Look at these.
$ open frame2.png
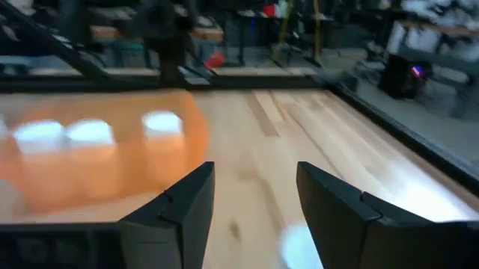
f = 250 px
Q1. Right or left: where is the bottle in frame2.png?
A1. left

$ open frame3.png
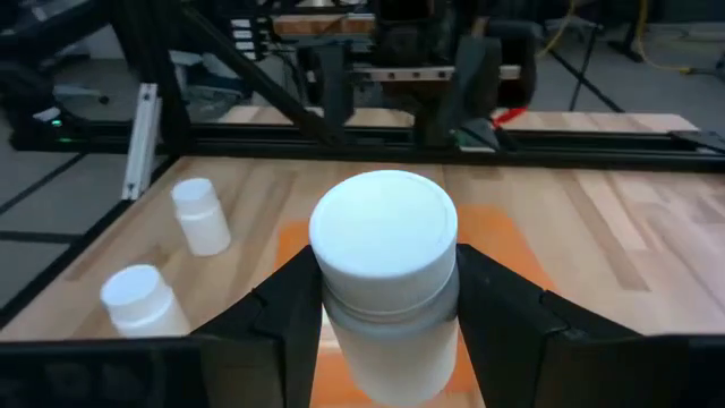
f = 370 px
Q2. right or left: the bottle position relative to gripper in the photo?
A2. left

